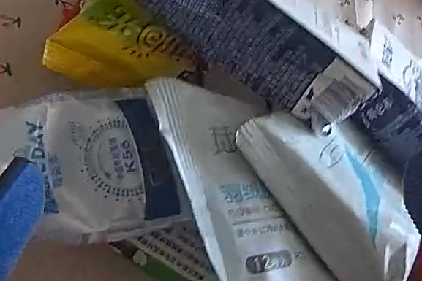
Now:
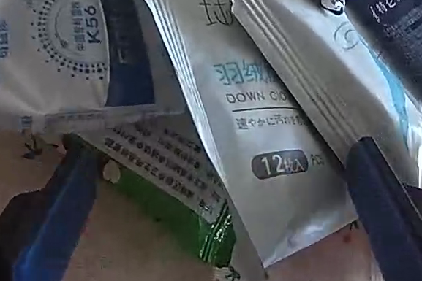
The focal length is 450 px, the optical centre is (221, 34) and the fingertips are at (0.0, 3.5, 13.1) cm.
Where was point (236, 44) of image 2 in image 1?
[238, 169]
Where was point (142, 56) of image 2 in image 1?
[169, 178]
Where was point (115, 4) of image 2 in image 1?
[144, 136]
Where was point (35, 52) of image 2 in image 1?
[85, 183]
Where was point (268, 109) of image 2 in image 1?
[261, 220]
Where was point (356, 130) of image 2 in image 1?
[333, 234]
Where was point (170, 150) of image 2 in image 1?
[187, 244]
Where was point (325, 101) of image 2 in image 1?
[309, 212]
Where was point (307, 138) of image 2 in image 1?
[293, 240]
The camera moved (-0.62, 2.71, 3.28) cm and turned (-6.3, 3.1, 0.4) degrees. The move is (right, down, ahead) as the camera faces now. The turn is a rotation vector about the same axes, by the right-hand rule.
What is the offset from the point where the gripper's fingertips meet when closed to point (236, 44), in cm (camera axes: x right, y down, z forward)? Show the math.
Same point in image 1: (238, 169)
Lens distortion: too large to triangulate
Depth ≈ 12.1 cm
Right of the camera = (x - centre x) * depth / focal length = (236 - 221) * 12.1 / 450 = 0.4 cm
Down from the camera = (y - centre y) * depth / focal length = (44 - 34) * 12.1 / 450 = 0.3 cm
Offset = (right, down, depth) - fingertips = (0.4, 0.3, 12.1) - (0.0, 3.5, 13.1) = (0.4, -3.2, -1.0) cm
Would the fingertips close on that exact spot? no
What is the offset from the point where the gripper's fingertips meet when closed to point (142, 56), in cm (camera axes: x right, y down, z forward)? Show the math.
Same point in image 1: (169, 178)
Lens distortion: too large to triangulate
Depth ≈ 11.9 cm
Right of the camera = (x - centre x) * depth / focal length = (142 - 221) * 11.9 / 450 = -2.1 cm
Down from the camera = (y - centre y) * depth / focal length = (56 - 34) * 11.9 / 450 = 0.6 cm
Offset = (right, down, depth) - fingertips = (-2.1, 0.6, 11.9) - (0.0, 3.5, 13.1) = (-2.1, -2.9, -1.2) cm
Would the fingertips close on that exact spot? no
